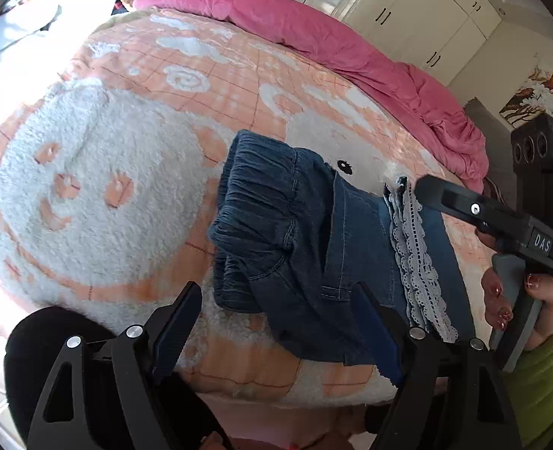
Operator: Compute the depth of the elastic waistband at (x=259, y=198) in camera coordinates. Report lengths in inches.
Robot: 4 inches.
Operator: distance from camera to the pink duvet at (x=350, y=47)?
(A) 36 inches
(B) 25 inches
Robot: (B) 25 inches
Operator: Camera-to-spot at pixel (x=149, y=45) range?
(A) 22 inches
(B) 10 inches
(C) 5 inches
(D) 48 inches
Robot: (B) 10 inches
Operator: When you look at this picture and think about how far things are from the camera, which would you say is nearer, the spot at pixel (x=436, y=257) or the spot at pixel (x=309, y=265)?
(A) the spot at pixel (x=436, y=257)
(B) the spot at pixel (x=309, y=265)
Robot: (B) the spot at pixel (x=309, y=265)
